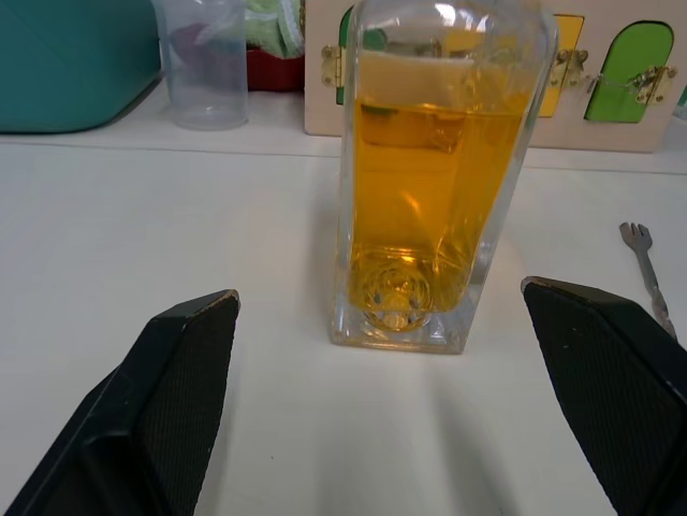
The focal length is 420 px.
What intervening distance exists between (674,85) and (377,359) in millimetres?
346

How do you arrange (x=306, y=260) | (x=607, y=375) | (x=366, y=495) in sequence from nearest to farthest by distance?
(x=607, y=375), (x=366, y=495), (x=306, y=260)

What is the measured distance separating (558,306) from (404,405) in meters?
0.07

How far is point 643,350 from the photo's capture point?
0.210 feet

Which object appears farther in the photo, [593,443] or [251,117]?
[251,117]

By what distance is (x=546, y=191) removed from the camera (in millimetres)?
297

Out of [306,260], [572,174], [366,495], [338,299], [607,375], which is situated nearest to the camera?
[607,375]

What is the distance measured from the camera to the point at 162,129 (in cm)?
36.7

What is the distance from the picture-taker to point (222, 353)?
0.09m

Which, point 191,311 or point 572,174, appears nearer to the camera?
point 191,311

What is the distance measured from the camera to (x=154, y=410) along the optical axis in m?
0.06

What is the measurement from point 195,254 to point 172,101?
19.1 centimetres

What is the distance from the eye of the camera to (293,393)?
0.14 meters

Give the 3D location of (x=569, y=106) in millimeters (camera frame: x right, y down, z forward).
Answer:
(186, -121, 338)

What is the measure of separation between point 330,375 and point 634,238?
205mm

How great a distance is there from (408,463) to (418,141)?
0.10m

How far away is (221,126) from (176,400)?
1.049 ft

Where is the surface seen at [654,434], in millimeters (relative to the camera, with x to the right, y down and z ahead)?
(46, 26, 61)

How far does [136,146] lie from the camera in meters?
0.34

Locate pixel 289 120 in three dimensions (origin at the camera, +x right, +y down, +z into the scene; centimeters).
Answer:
(-4.8, -12.5, 39.0)

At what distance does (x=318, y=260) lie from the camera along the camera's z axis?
0.699 ft

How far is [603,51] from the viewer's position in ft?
1.03
